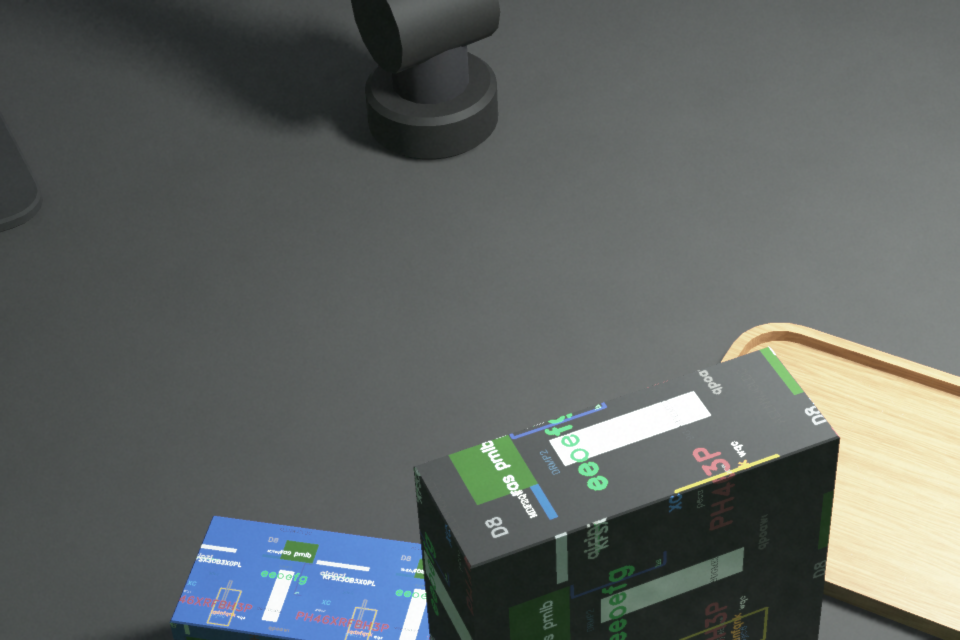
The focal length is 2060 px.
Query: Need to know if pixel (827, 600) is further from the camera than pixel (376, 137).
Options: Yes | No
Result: No
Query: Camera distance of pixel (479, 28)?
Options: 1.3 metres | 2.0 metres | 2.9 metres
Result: 1.3 metres
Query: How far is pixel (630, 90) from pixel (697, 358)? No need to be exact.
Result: 0.3 metres
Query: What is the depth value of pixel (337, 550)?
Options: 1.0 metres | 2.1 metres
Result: 1.0 metres
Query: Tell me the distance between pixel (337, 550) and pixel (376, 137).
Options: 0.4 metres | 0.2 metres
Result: 0.4 metres
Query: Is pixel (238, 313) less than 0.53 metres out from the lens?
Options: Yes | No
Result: No
